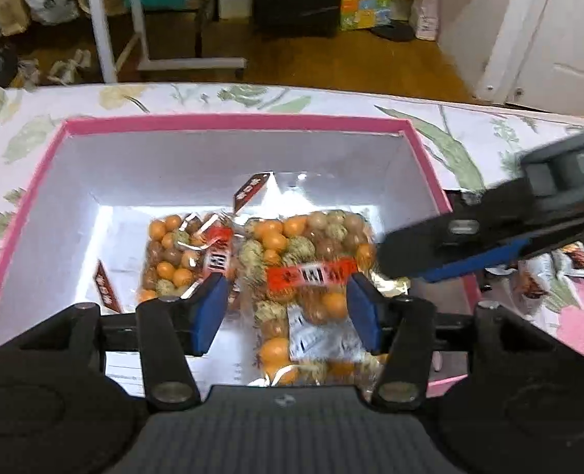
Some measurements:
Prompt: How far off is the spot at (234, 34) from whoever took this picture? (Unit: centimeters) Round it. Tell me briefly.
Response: The range from the camera to the spot at (234, 34) is 140 centimeters.

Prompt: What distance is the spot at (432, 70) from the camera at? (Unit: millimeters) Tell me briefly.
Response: The spot at (432, 70) has a depth from the camera of 1385 millimeters.

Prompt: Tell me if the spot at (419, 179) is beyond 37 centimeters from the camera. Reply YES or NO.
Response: NO.

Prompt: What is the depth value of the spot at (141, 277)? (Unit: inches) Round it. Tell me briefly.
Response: The range from the camera to the spot at (141, 277) is 12 inches.

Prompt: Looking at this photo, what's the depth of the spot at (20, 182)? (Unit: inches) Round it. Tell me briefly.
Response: The camera sees the spot at (20, 182) at a depth of 14 inches.

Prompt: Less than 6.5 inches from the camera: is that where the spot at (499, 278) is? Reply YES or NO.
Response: NO.

